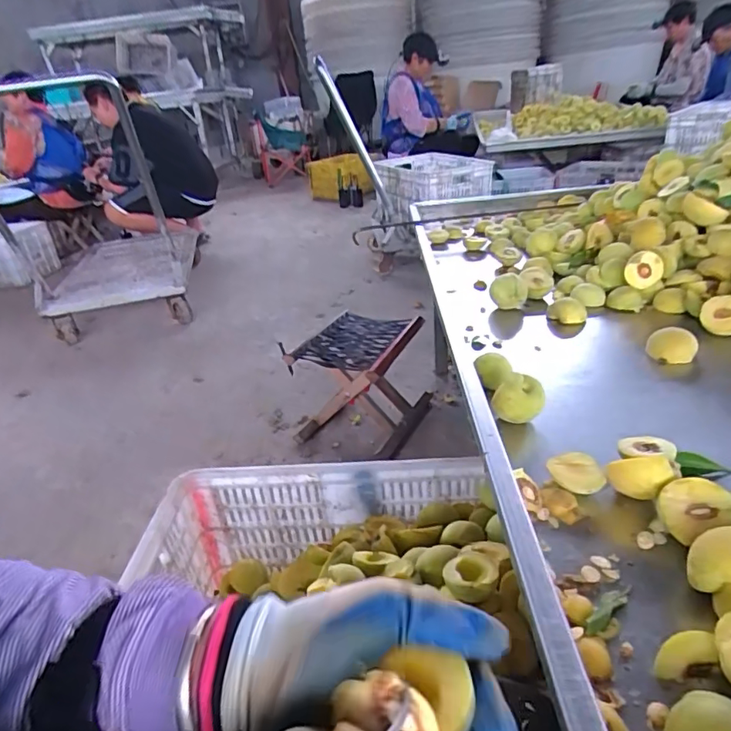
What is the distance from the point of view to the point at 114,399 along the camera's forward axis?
1.477 meters

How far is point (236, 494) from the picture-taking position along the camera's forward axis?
742mm

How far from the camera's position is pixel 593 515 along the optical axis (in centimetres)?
47.5

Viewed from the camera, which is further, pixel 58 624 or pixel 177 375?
pixel 177 375

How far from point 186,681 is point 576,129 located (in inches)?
104.48

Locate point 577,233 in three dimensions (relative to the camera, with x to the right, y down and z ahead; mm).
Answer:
(407, -254, 1019)

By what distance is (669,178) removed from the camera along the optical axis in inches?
40.08

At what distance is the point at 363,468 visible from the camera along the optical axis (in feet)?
2.320

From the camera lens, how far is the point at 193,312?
191.2 cm

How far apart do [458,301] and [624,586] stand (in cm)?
60.4

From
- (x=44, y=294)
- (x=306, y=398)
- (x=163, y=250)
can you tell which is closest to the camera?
(x=306, y=398)

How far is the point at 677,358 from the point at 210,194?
7.865 feet

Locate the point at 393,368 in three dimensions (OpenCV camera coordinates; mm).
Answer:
(77, 11, 1431)

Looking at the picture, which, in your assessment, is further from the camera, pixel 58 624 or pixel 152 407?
pixel 152 407

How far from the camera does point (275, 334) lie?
1721mm

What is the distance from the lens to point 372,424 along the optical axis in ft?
4.080

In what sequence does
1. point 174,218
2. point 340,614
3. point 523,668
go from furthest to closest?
point 174,218
point 523,668
point 340,614

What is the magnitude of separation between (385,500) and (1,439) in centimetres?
119.5

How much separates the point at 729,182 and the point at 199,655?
41.21 inches

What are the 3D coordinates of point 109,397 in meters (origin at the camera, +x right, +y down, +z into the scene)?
(-0.737, 0.093, 1.487)

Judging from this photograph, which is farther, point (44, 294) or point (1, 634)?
point (44, 294)

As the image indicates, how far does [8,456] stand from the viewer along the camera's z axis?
1.317m

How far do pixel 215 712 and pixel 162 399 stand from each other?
134.1 cm
